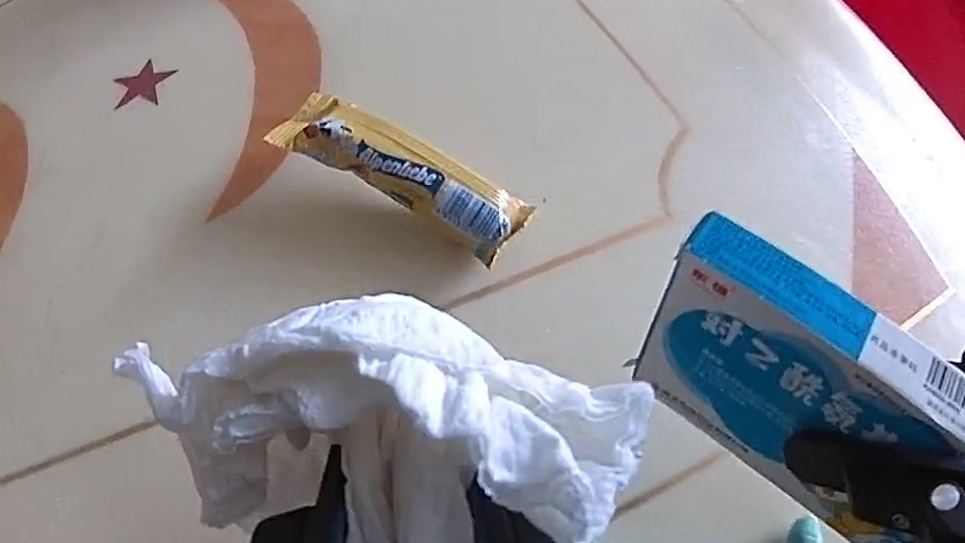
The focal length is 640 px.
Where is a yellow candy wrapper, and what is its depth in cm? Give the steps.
Pixel: (411, 177)
Opposite edges: (387, 197), (420, 139)
Size in the image = √((420 − 387)² + (197 − 139)²) = 67 px
Physical size ≈ 2.6 cm
Depth = focal length × physical size / size in the image = 640 × 2.6 / 67 = 24.8 cm
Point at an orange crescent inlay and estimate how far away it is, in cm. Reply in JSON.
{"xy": [276, 78], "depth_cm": 30.9}
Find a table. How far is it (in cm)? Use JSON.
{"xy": [619, 36], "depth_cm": 31.7}
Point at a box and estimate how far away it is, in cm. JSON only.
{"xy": [816, 369], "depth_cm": 12.8}
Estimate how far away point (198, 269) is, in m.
0.26
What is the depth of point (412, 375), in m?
0.09
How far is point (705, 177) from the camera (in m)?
0.28
